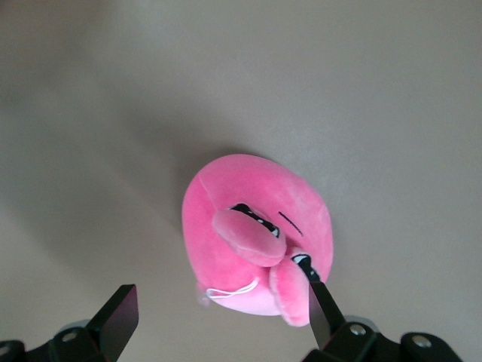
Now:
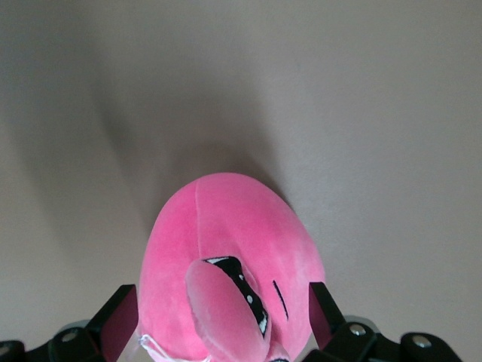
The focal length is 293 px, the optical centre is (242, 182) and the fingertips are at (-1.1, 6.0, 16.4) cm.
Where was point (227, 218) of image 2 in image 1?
[228, 183]
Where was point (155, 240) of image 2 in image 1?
[186, 224]
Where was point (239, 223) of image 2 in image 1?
[237, 183]
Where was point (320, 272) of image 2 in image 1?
[316, 197]
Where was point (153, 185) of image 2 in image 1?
[169, 197]
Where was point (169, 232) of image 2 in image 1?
[193, 213]
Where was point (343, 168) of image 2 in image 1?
[304, 117]
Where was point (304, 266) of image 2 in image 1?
[299, 195]
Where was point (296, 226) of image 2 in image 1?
[282, 171]
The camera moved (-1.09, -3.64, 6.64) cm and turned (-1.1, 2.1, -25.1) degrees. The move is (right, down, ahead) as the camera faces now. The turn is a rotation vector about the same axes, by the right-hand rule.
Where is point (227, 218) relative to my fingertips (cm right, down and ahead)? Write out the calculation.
Same point in image 1: (228, 183)
Lens distortion: small
Corrected for the turn = (228, 183) rotated by (1.1, -2.1, 25.1) degrees = (220, 169)
Disparity in y = 169 − 218 = -49 px
Pixels from centre = 169 − 182 = -13 px
Depth = (focal length × move down − pixels from centre × move ahead) / disparity = (293 × (-3.64) − (-13) × 6.64) / (-49) = (-1066.52 − (-86.32)) / (-49) = -980.2 / (-49) = 20.0 cm
Right of the camera = (x − centre x) × depth / focal length = (227 − 242) × 20.0 / 293 = -1.0 cm
Down from the camera = (y − centre y) × depth / focal length = (218 − 182) × 20.0 / 293 = 2.5 cm
Offset = (right, down, depth) − fingertips = (-1.0, 2.5, 20.0) − (-1.1, 6.0, 16.4) = (0.1, -3.5, 3.6) cm
Would closing now pinch that exact spot? no
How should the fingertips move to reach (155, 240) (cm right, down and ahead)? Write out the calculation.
Same point in image 1: (186, 224)
Lens distortion: small
Corrected for the turn = (186, 224) rotated by (1.1, -2.1, 25.1) degrees = (164, 189)
Disparity in y = 189 − 240 = -51 px
Pixels from centre = 189 − 182 = 7 px
Depth = (focal length × move down − pixels from centre × move ahead) / disparity = (293 × (-3.64) − 7 × 6.64) / (-51) = (-1066.52 − 46.48) / (-51) = -1113 / (-51) = 21.8 cm
Right of the camera = (x − centre x) × depth / focal length = (155 − 242) × 21.8 / 293 = -6.5 cm
Down from the camera = (y − centre y) × depth / focal length = (240 − 182) × 21.8 / 293 = 4.3 cm
Offset = (right, down, depth) − fingertips = (-6.5, 4.3, 21.8) − (-1.1, 6.0, 16.4) = (-5.4, -1.7, 5.4) cm
Would closing now pinch that exact spot? no
